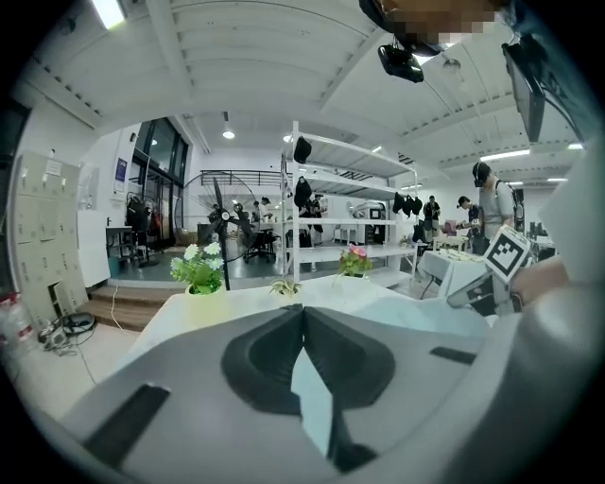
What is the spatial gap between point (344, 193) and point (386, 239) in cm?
128.1

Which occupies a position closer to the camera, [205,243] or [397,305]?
[397,305]

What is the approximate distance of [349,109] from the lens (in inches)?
71.52

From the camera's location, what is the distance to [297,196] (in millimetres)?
1206

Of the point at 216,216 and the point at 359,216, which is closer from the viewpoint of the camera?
the point at 216,216

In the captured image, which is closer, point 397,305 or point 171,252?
point 397,305

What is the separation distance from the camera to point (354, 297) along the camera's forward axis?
402 millimetres

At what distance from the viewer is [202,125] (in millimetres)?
4046

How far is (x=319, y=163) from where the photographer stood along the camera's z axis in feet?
6.174

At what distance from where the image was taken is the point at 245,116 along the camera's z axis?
13.386 ft

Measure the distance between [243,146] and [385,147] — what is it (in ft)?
21.380

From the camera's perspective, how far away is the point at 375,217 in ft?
5.846

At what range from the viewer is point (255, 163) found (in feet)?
21.184

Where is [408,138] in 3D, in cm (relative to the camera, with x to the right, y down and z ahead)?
(221.8, -207.4, 217.3)

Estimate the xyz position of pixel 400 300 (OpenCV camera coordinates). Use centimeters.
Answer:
(29.5, 18.5, 35.8)

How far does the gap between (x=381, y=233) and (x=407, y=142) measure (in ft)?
6.741

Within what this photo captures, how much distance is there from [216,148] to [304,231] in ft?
22.202

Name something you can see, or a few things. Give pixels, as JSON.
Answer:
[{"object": "towel", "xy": [316, 398]}]
